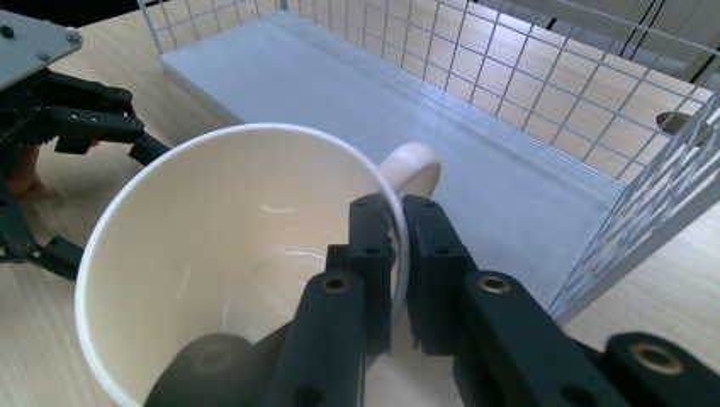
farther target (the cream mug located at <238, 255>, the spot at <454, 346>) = The cream mug located at <238, 255>.
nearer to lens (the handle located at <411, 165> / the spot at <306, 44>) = The handle located at <411, 165>.
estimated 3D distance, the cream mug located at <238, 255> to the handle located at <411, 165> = 9cm.
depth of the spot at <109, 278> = 10cm.
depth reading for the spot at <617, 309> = 22cm.
